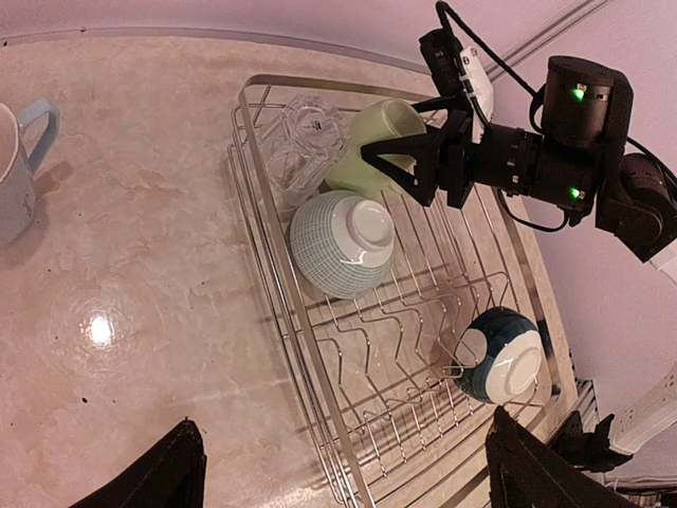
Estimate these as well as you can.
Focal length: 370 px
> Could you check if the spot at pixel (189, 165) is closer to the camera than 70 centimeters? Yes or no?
Yes
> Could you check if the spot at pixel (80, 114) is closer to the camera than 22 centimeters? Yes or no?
No
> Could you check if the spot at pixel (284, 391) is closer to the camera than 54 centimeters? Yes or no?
Yes
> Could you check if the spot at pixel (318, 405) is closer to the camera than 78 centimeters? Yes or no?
Yes
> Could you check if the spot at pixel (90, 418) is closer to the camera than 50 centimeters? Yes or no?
Yes
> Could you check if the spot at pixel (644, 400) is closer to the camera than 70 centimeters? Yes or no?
Yes
